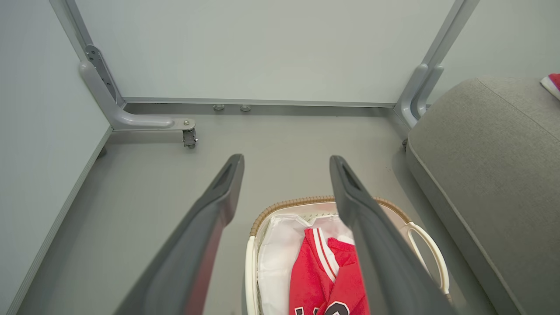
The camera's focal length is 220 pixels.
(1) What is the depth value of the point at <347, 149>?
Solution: The point at <347, 149> is at a depth of 28.0 inches.
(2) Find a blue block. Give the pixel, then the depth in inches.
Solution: The camera can't see the blue block from here.
